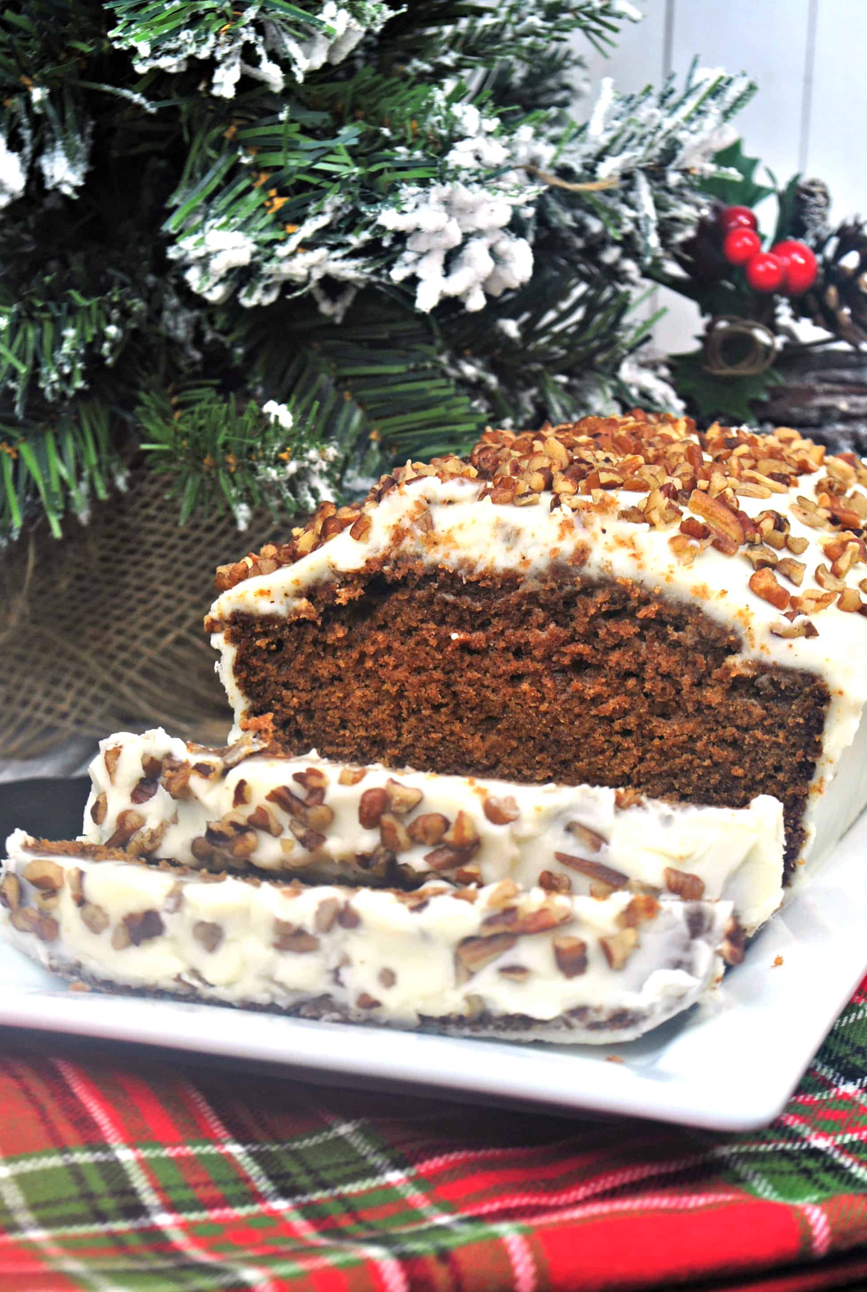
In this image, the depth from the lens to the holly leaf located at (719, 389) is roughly 515 mm.
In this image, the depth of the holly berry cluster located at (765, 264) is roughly 500 mm.
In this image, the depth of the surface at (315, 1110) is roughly 313 mm.
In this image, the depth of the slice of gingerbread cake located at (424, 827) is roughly 329 mm.
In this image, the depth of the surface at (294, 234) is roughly 416 mm.
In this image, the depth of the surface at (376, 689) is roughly 406 mm.
